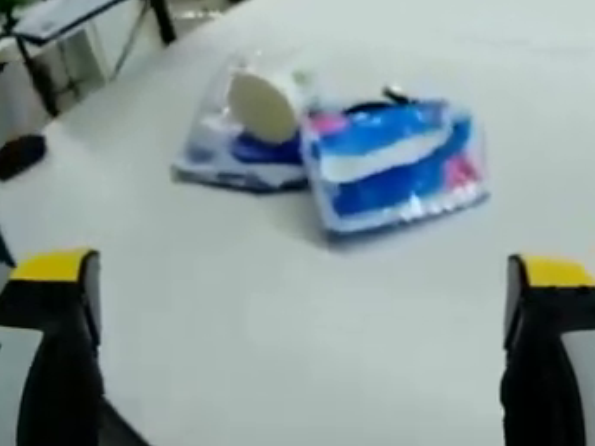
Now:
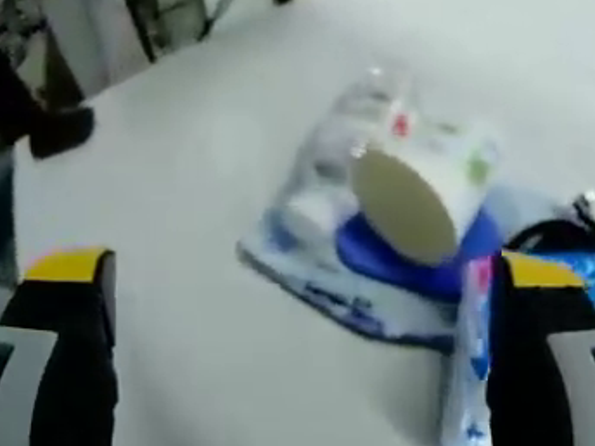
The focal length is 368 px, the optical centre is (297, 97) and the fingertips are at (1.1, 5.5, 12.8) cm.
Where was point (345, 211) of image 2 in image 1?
[235, 133]
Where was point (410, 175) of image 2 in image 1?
[259, 83]
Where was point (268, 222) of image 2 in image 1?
[187, 150]
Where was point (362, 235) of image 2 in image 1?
[248, 142]
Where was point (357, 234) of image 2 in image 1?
[245, 142]
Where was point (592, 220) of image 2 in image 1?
[395, 95]
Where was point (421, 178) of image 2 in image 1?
[265, 82]
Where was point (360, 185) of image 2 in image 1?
[238, 110]
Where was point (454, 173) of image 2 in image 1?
[288, 79]
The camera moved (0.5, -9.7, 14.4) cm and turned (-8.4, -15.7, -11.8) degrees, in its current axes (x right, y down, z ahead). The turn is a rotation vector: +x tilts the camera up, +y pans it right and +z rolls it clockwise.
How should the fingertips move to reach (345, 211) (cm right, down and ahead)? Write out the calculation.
Same point in image 1: (235, 133)
Lens distortion: small
Corrected for the turn = (235, 133) rotated by (8.4, 15.7, 11.8) degrees = (336, 76)
Parallax in y = 76 − 211 = -135 px
Pixels from centre = 76 − 97 = -21 px
Depth = (focal length × move down − pixels from centre × move ahead) / parallax = (368 × (-9.7) − (-21) × 14.4) / (-135) = (-3569.6 − (-302.4)) / (-135) = -3267.2 / (-135) = 24.2 cm
Right of the camera ≈ 3.3 cm
Down from the camera ≈ 7.8 cm
From the fingertips = (right, down, depth) − fingertips = (3.3, 7.8, 24.2) − (1.1, 5.5, 12.8) = (2.2, 2.3, 11.4) cm
Between the fingers? no
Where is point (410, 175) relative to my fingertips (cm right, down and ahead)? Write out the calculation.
Same point in image 1: (259, 83)
Lens distortion: small
Corrected for the turn = (259, 83) rotated by (8.4, 15.7, 11.8) degrees = (370, 31)
Parallax in y = 31 − 175 = -144 px
Pixels from centre = 31 − 97 = -66 px
Depth = (focal length × move down − pixels from centre × move ahead) / parallax = (368 × (-9.7) − (-66) × 14.4) / (-144) = (-3569.6 − (-950.4)) / (-144) = -2619.2 / (-144) = 18.2 cm
Right of the camera ≈ 5.9 cm
Down from the camera ≈ 4.1 cm
From the fingertips = (right, down, depth) − fingertips = (5.9, 4.1, 18.2) − (1.1, 5.5, 12.8) = (4.8, -1.4, 5.4) cm
Between the fingers? no
